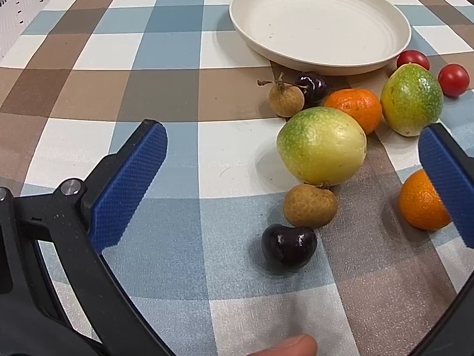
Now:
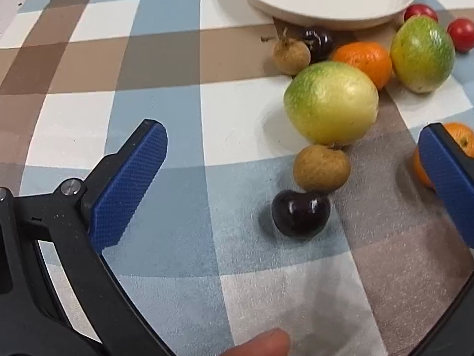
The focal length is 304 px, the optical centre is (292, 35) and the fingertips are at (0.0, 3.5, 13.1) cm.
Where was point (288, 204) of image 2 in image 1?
[277, 237]
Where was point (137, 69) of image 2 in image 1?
[138, 102]
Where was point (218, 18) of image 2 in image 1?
[217, 58]
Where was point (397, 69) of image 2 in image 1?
[387, 114]
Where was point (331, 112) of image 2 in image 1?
[320, 154]
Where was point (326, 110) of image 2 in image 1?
[316, 152]
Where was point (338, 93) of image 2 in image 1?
[328, 137]
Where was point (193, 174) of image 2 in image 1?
[188, 205]
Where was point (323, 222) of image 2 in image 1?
[309, 256]
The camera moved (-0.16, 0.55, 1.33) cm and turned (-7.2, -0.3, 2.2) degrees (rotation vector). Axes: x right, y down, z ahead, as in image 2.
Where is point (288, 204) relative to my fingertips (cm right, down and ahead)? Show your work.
In image 1: (277, 237)
Lens distortion: too large to triangulate
Estimated depth ≈ 14.1 cm
Right of the camera ≈ -0.2 cm
Down from the camera ≈ 8.8 cm
From the fingertips = (right, down, depth) − fingertips = (-0.2, 8.8, 14.1) − (0.0, 3.5, 13.1) = (-0.2, 5.3, 1.0) cm
If I closed now, would that point be between the fingertips? no
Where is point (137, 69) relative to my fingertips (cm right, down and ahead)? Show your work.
In image 1: (138, 102)
Lens distortion: too large to triangulate
Estimated depth ≈ 24.0 cm
Right of the camera ≈ -13.5 cm
Down from the camera ≈ 2.9 cm
From the fingertips = (right, down, depth) − fingertips = (-13.5, 2.9, 24.0) − (0.0, 3.5, 13.1) = (-13.5, -0.6, 10.9) cm
If I closed now, would that point be between the fingertips? no
